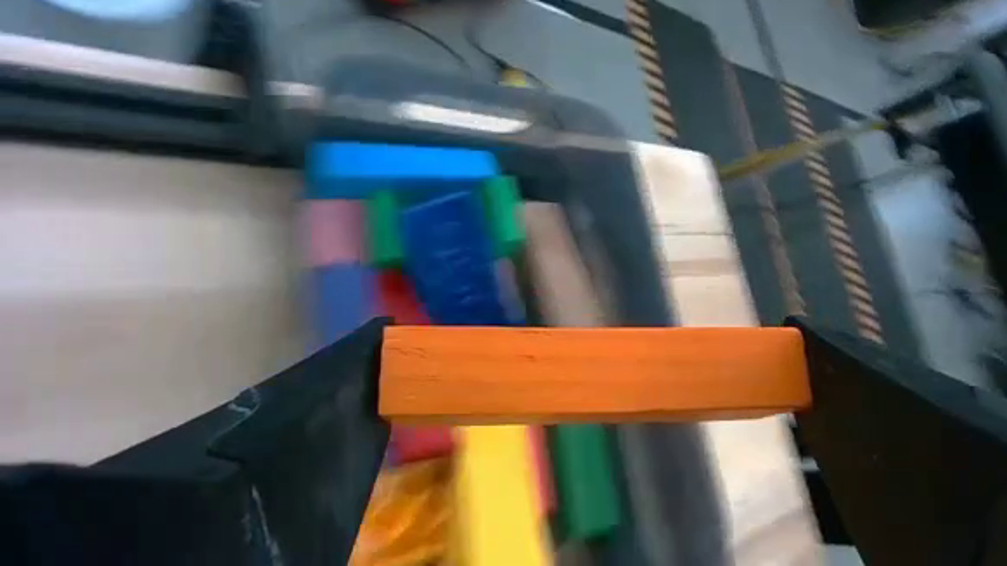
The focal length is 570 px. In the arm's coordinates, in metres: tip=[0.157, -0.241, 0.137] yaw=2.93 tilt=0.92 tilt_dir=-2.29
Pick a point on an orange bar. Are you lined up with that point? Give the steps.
Orange bar: pixel (590, 374)
Where the gripper would land, going straight down: (605, 346)
Error right in the picture ≈ -0.012 m
Error up in the picture ≈ -0.009 m
Picture right, in the arm's axes = (cos(yaw), sin(yaw)) = (cos(2.93), sin(2.93)) = (-0.978, 0.210)
Picture up, in the arm's axes = (-sin(yaw), cos(yaw)) = (-0.210, -0.978)
Move = error right × picture right + error up × picture up = -0.012 × (-0.978, 0.210) + (-0.009) × (-0.210, -0.978) = (0.014, 0.006) m
New position = tip + move = (0.157, -0.241) + (0.014, 0.006) = (0.171, -0.235) m
Length of the move = √(0.014² + 0.006²) = 0.015 m
Lined up (within 0.02 m)? 0.015 < 0.02, so yes
